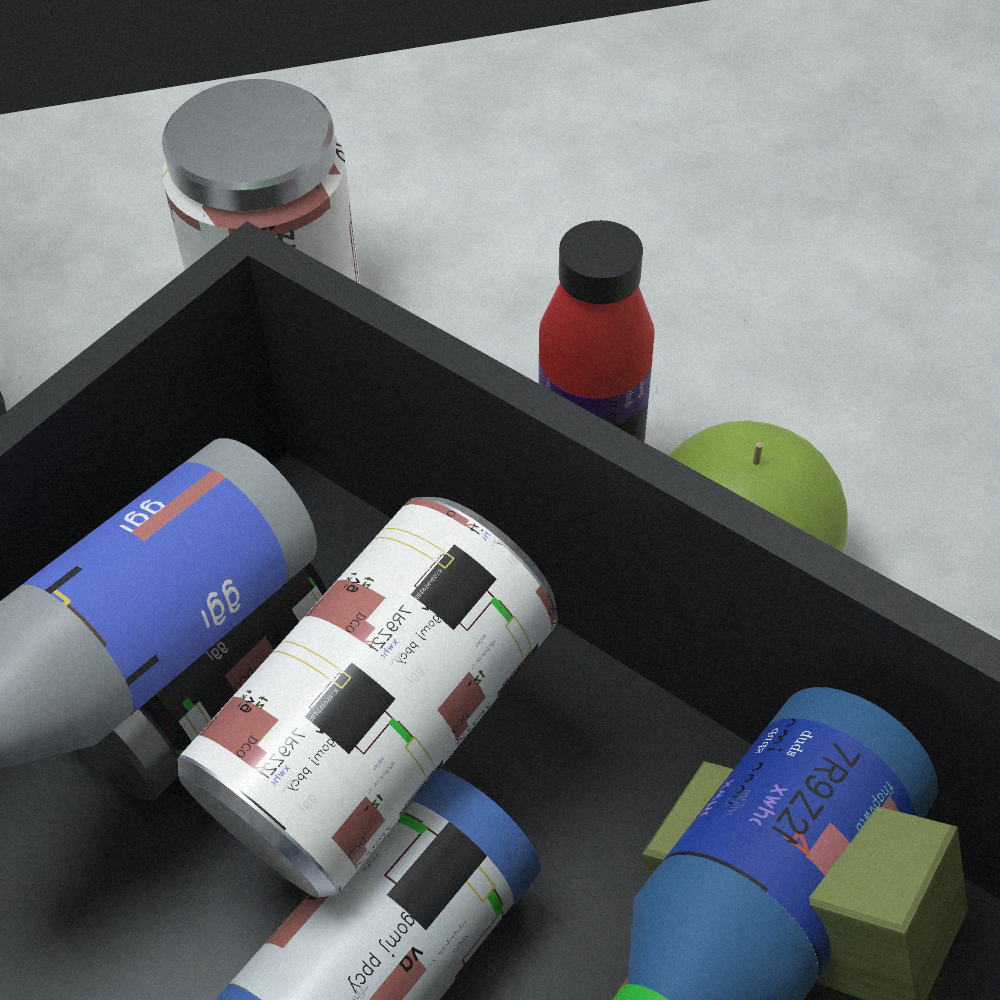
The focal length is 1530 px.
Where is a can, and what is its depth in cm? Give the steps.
Location: (370, 693)
Edge pixels: (242, 843), (506, 535)
Apparent span = sqrt((506 - 242)^2 + (843 - 535)^2) = 406 px
Physical span: about 12.9 cm
Depth = focal length * physical span / apparent span = 1530 * 12.9 / 406 = 48.6 cm
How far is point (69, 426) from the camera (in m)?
0.537
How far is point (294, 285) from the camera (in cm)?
56.6
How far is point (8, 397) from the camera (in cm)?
69.2
